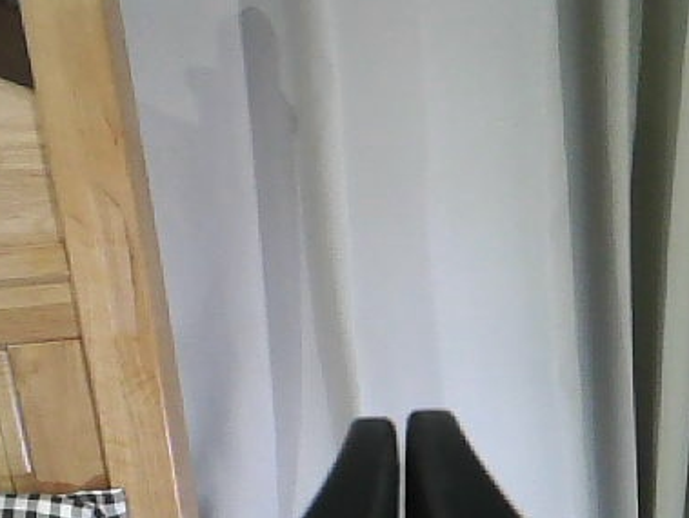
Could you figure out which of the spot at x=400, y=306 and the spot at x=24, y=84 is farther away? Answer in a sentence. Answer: Given the spot at x=400, y=306 and the spot at x=24, y=84, the farther one from the lens is the spot at x=400, y=306.
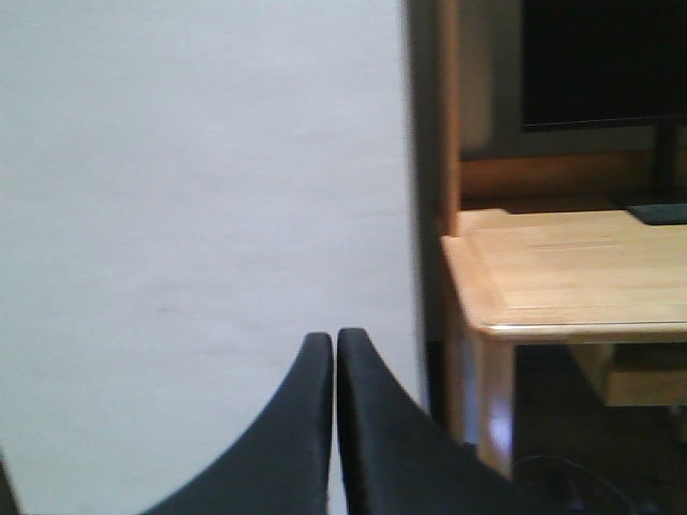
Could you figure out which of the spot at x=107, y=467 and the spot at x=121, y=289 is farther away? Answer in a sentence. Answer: Given the spot at x=107, y=467 and the spot at x=121, y=289, the farther one from the lens is the spot at x=107, y=467.
